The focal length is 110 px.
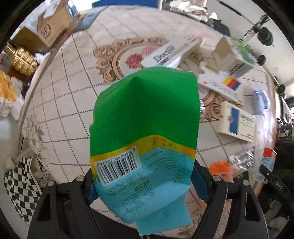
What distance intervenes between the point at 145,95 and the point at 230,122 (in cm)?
33.4

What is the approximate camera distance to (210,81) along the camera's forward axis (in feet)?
0.973

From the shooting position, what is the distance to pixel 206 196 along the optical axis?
2.48 inches

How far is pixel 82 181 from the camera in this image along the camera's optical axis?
0.071m

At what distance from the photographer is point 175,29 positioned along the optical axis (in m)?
0.326

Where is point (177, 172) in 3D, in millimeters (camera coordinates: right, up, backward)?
(25, -42, -89)

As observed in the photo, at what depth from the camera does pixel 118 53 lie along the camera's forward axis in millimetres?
313

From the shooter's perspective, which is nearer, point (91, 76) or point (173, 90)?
point (173, 90)

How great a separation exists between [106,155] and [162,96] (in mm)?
54

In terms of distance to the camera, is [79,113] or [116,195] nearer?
[116,195]

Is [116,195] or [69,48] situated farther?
[69,48]

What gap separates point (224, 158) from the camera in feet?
0.907

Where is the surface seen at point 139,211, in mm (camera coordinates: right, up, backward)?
(-8, -80, -81)

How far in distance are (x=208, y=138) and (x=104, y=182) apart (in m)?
0.292

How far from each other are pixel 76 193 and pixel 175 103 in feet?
0.308

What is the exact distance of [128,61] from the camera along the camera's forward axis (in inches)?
12.16

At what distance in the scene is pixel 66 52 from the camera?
32.3cm
